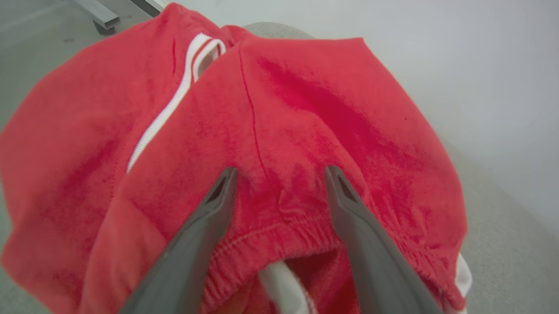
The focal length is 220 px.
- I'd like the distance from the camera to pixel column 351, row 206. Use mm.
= 86
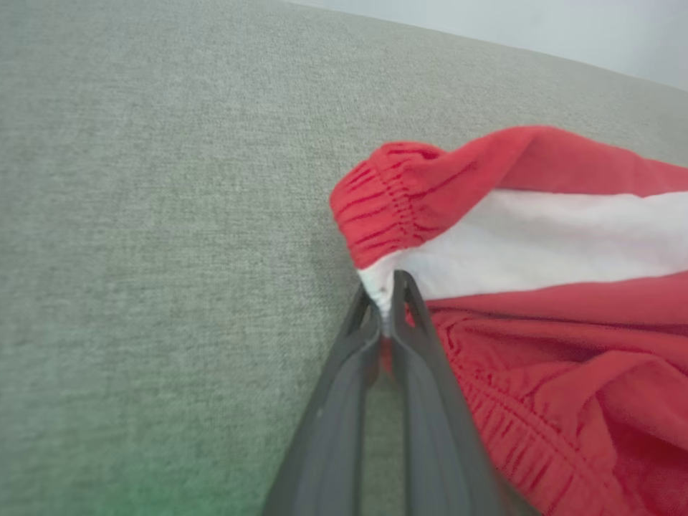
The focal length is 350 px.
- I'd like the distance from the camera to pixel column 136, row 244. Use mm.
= 109
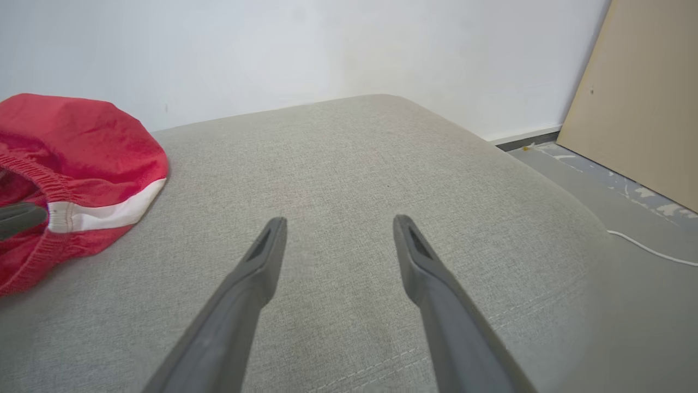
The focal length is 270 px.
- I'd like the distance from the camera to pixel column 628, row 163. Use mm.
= 784
